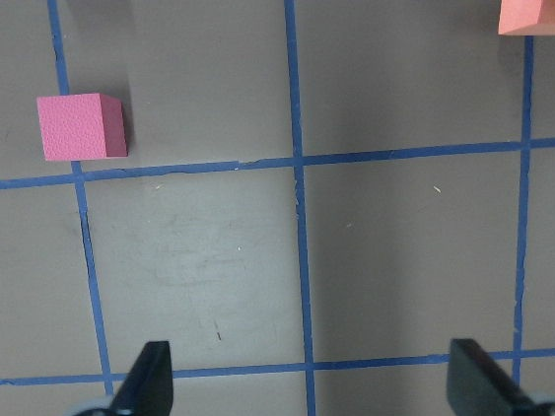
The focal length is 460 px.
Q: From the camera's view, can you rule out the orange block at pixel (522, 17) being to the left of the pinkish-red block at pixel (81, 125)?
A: yes
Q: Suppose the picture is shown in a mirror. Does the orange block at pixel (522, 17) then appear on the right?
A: no
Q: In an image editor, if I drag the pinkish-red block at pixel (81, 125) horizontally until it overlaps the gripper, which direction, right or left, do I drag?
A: right
